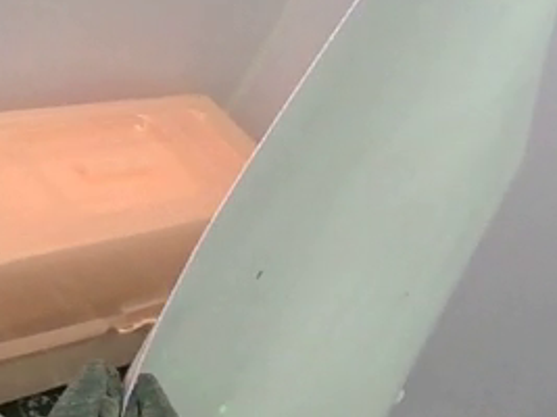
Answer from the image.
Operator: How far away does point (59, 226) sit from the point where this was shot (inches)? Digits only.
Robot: 29.5
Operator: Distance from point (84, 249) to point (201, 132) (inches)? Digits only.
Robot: 10.1
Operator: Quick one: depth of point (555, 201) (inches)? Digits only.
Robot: 33.7
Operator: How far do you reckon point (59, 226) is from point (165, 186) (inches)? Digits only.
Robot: 5.5
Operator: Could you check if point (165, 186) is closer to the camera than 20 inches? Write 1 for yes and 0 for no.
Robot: 0
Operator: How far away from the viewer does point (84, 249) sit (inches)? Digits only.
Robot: 29.4
